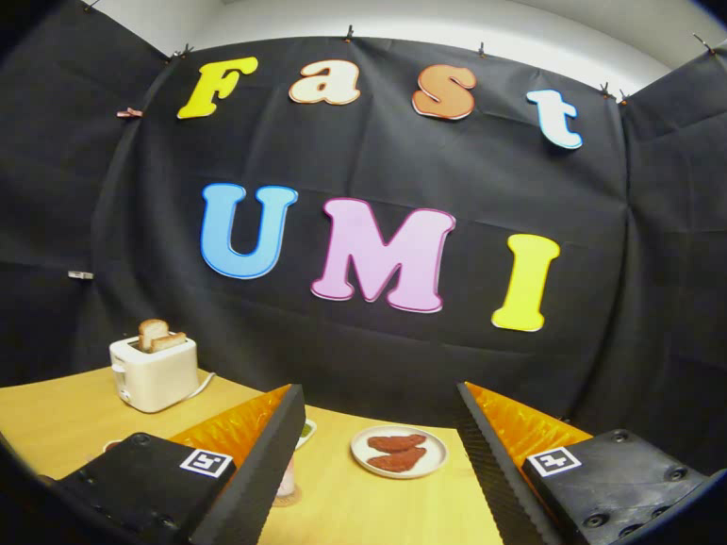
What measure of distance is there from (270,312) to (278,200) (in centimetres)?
36.0

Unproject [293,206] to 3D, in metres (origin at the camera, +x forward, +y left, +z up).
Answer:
(0.823, 0.195, 0.206)

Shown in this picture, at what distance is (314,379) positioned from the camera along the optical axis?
810mm

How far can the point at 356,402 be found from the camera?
793mm

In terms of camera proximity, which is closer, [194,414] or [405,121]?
[194,414]

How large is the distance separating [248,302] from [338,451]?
52.2 centimetres

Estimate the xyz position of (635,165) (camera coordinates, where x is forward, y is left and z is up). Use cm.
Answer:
(65.9, -89.0, 39.9)

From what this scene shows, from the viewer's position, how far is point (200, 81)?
2.874 ft

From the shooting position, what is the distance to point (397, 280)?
30.85 inches

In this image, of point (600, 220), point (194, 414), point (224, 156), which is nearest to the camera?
point (194, 414)

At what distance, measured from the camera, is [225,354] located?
849mm

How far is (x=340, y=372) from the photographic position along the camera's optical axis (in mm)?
800

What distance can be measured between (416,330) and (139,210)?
1069 millimetres

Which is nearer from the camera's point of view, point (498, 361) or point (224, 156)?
point (498, 361)

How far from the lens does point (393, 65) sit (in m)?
0.79

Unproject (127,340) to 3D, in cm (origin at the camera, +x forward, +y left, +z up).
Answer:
(54.1, 54.6, -18.5)

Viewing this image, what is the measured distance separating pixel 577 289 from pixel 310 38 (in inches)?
53.31

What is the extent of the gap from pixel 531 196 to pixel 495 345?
480 mm

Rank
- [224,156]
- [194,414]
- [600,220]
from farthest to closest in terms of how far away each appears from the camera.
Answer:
[224,156] → [600,220] → [194,414]

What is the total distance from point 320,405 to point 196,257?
629mm

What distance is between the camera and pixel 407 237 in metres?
0.78

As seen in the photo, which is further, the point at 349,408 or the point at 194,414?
the point at 349,408

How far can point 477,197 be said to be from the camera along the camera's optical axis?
0.76 m
